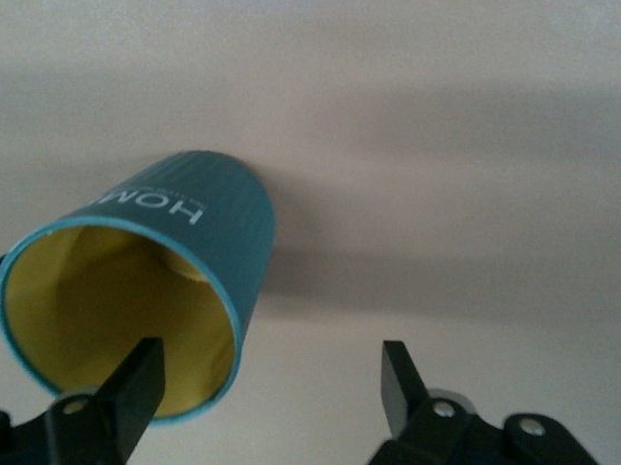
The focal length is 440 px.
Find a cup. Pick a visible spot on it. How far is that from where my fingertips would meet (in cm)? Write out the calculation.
Where the fingertips would meet: pixel (276, 355), depth ≈ 16.4 cm
Cup: pixel (163, 257), depth ≈ 23.9 cm
Forward = object depth - fingertip depth = 23.9 - 16.4 = 7.5 cm
Right of the fingertips ≈ -6.7 cm
Down from the fingertips ≈ -2.6 cm
Straight-line distance = √(forward² + right² + down²) = √(7.5² + (-6.7)² + (-2.6)²) = 10.4 cm
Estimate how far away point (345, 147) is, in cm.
21.1
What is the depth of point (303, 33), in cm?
19.4
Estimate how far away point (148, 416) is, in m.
0.140
